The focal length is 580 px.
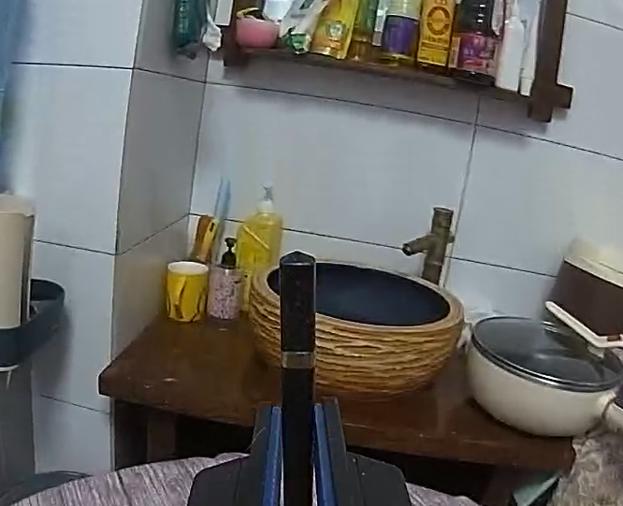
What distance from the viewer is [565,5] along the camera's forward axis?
1.066 m

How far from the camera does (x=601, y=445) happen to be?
83.7cm

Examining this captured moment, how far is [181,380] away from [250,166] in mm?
524

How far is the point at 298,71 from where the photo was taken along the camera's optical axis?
3.886 ft

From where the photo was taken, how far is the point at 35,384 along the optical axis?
0.954 meters

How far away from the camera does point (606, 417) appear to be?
0.787 m

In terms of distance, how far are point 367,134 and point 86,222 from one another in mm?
615

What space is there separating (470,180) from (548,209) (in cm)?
19.4

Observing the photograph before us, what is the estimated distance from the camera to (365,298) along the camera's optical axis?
1.134m

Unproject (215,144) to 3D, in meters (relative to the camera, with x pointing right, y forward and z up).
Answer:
(-0.209, 1.229, 0.238)

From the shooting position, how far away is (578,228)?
120.4 cm

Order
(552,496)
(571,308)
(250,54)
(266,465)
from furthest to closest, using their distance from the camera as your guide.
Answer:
1. (250,54)
2. (571,308)
3. (552,496)
4. (266,465)

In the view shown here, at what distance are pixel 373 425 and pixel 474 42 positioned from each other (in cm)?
72.6

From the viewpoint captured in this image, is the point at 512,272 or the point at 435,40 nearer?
the point at 435,40

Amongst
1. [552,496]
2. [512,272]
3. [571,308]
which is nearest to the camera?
[552,496]

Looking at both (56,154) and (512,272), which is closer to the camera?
(56,154)

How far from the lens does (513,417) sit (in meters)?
0.853

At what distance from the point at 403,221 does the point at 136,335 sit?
1.989 ft

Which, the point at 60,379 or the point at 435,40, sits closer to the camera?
the point at 60,379

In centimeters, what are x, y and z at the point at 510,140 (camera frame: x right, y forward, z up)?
(43.1, 117.7, 24.4)

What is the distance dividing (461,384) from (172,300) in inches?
23.01

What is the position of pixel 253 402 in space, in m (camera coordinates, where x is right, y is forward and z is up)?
(-0.090, 0.864, -0.231)

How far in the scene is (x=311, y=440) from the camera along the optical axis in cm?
10.7
